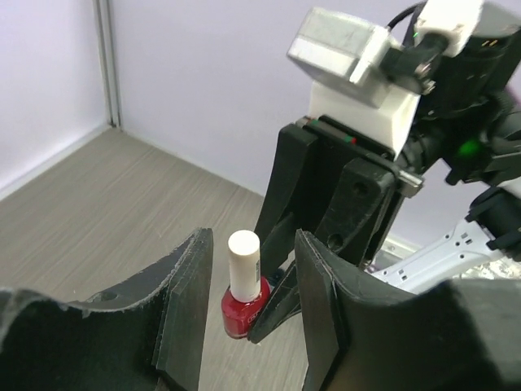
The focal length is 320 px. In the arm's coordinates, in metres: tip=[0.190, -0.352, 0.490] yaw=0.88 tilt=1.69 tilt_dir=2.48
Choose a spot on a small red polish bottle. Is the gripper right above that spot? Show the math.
Small red polish bottle: at (247, 295)
Going straight down, the gripper lands at: (252, 240)
Error right in the image ≈ 0.004 m
Error up in the image ≈ -0.007 m
Image right, in the arm's axes = (cos(yaw), sin(yaw)) = (cos(0.88), sin(0.88)) = (0.637, 0.771)
Image up, in the arm's axes = (-sin(yaw), cos(yaw)) = (-0.771, 0.637)
Move = error right · image right + error up · image up = 0.004 · (0.637, 0.771) + (-0.007) · (-0.771, 0.637) = (0.008, -0.001) m
Goal = tip + move = (0.190, -0.352) + (0.008, -0.001) = (0.198, -0.353) m
Distance to move = √(0.008² + (-0.001)²) = 0.008 m
Lined up (within 0.02 m)? 0.008 < 0.02, so yes
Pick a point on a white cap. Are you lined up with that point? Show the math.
White cap: at (242, 243)
Going straight down, the gripper lands at: (252, 240)
Error right in the image ≈ -0.004 m
Error up in the image ≈ -0.002 m
Image right, in the arm's axes = (cos(yaw), sin(yaw)) = (cos(0.88), sin(0.88)) = (0.637, 0.771)
Image up, in the arm's axes = (-sin(yaw), cos(yaw)) = (-0.771, 0.637)
Move = error right · image right + error up · image up = -0.004 · (0.637, 0.771) + (-0.002) · (-0.771, 0.637) = (-0.001, -0.004) m
Goal = tip + move = (0.190, -0.352) + (-0.001, -0.004) = (0.189, -0.356) m
Distance to move = √((-0.001)² + (-0.004)²) = 0.004 m
Lined up (within 0.02 m)? 0.004 < 0.02, so yes
